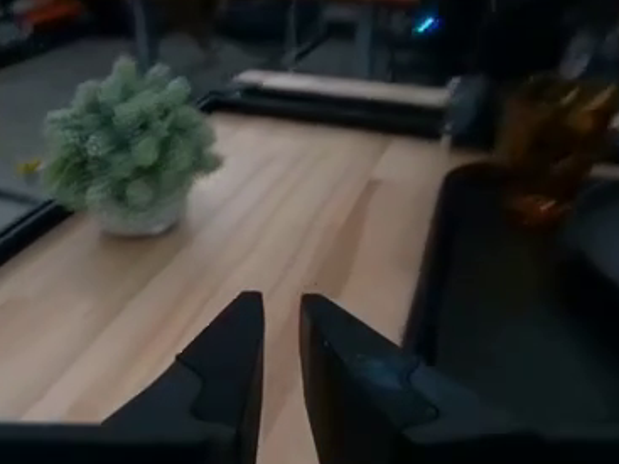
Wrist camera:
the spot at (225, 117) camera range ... 72.9 cm
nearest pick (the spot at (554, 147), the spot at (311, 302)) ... the spot at (311, 302)
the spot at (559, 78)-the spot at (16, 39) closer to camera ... the spot at (559, 78)
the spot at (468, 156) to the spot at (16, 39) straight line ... 388.2 cm
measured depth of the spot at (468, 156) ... 63.9 cm
